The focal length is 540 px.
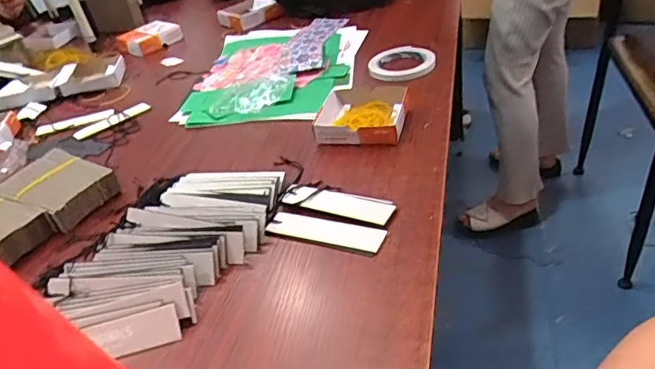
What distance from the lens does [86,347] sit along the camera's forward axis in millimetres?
309

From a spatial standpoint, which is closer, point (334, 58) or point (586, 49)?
point (334, 58)

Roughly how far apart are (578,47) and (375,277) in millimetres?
2172

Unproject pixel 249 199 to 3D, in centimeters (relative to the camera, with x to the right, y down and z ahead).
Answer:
(-8.7, 1.6, 59.9)

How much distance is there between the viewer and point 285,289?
0.512 meters

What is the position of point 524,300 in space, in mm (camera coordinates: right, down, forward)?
(509, 300, 1383)

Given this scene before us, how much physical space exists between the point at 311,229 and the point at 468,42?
2.289m

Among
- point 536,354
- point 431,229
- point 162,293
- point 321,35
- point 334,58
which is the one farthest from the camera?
point 536,354

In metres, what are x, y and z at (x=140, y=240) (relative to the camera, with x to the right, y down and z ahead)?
(-0.194, 0.058, 0.555)

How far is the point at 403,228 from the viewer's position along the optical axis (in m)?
0.543

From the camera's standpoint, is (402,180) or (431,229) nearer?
(431,229)

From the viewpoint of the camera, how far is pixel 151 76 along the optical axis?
1.062 metres

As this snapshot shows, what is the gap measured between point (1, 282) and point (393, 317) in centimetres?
30.0

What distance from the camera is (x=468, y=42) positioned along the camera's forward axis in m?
2.618

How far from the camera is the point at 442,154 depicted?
0.655 meters

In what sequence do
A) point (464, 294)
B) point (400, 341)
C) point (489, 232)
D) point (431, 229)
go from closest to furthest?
point (400, 341) < point (431, 229) < point (464, 294) < point (489, 232)

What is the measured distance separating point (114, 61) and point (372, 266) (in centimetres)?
80.2

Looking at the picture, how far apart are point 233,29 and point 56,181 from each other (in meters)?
0.639

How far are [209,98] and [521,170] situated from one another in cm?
112.7

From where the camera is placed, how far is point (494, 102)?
154.3cm

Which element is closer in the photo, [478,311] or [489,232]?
[478,311]

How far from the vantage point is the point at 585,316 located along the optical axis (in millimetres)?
1315

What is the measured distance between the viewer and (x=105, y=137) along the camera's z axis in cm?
84.0
